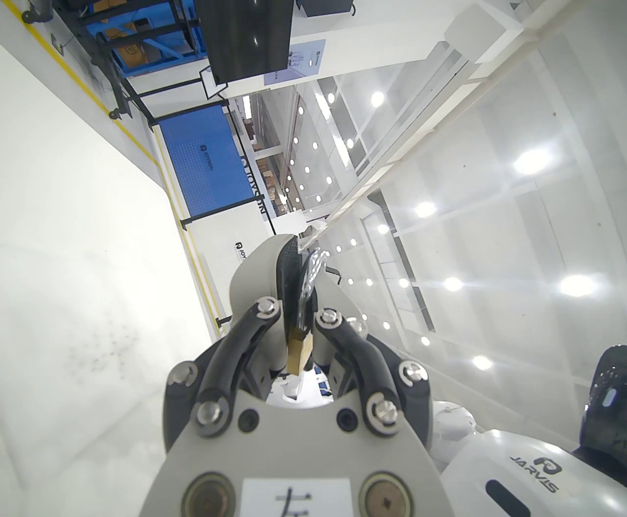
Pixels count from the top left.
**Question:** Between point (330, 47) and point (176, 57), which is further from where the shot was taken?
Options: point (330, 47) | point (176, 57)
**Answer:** point (330, 47)

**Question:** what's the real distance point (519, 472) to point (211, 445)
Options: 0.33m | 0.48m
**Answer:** 0.48m

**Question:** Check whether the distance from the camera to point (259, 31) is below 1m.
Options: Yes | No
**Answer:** No

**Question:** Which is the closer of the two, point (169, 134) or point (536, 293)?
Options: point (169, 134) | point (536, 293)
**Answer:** point (169, 134)

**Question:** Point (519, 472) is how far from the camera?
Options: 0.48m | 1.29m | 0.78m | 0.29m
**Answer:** 0.29m

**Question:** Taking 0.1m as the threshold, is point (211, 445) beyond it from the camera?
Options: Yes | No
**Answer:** No

